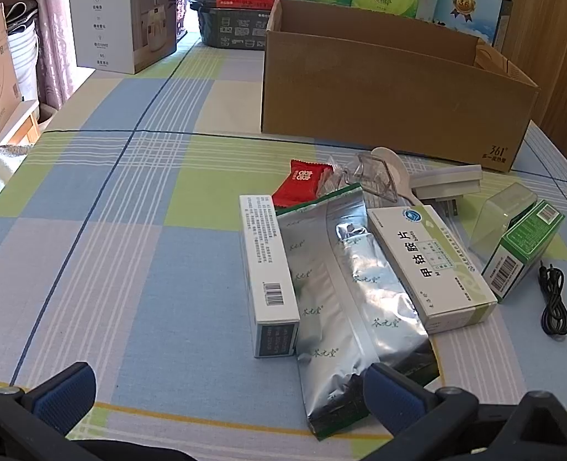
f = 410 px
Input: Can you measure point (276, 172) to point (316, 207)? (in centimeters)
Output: It's about 11.6 centimeters.
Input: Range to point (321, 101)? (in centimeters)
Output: I'd say 45.3 centimeters.
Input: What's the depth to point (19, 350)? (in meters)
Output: The camera is 0.230 meters from point (19, 350).
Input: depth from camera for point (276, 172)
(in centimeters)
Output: Roughly 43.1 centimeters from the viewpoint.
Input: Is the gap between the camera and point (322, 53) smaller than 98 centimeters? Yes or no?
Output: yes
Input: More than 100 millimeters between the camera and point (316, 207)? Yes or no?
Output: yes
